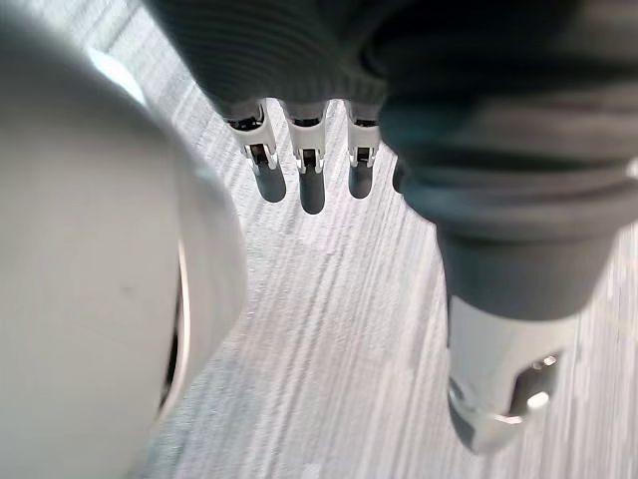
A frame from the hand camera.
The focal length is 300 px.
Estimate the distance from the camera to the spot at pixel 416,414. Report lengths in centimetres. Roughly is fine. 67
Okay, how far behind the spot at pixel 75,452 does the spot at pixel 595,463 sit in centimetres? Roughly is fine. 84
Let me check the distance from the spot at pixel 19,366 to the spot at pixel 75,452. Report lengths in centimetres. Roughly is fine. 5
